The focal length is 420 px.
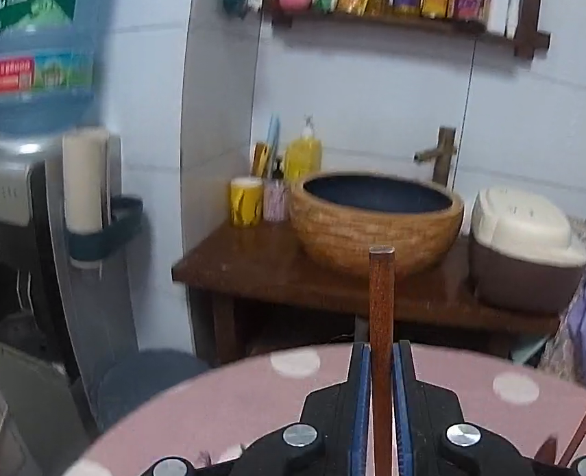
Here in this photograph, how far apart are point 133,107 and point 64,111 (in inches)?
6.33

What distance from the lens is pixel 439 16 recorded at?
889 mm

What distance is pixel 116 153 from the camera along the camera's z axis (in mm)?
864

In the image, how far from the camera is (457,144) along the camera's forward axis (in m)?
1.06

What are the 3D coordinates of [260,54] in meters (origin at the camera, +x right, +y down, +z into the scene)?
(-0.111, -0.516, 1.116)

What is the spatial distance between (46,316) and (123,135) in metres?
0.41

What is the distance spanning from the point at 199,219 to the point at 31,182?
1.401 feet

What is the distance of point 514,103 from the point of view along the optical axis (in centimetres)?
98.3

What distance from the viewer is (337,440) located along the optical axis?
0.255 ft

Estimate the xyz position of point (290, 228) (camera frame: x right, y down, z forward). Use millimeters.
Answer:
(-7, -24, 1067)

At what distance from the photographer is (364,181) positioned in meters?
1.05

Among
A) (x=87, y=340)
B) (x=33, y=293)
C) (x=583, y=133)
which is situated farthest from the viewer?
(x=583, y=133)

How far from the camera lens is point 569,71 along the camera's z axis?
0.91m

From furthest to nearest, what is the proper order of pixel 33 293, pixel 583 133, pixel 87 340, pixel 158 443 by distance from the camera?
1. pixel 583 133
2. pixel 87 340
3. pixel 33 293
4. pixel 158 443

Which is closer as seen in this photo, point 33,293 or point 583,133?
point 33,293

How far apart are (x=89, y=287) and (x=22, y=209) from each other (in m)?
0.25

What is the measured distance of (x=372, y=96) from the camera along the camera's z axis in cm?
108.1

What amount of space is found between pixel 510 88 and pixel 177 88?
839 millimetres

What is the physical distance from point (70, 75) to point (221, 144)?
0.43m

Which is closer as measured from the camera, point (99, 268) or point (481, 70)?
point (99, 268)

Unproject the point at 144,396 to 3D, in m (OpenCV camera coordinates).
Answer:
(-0.335, 0.335, 0.832)

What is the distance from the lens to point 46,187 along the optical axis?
65.2cm
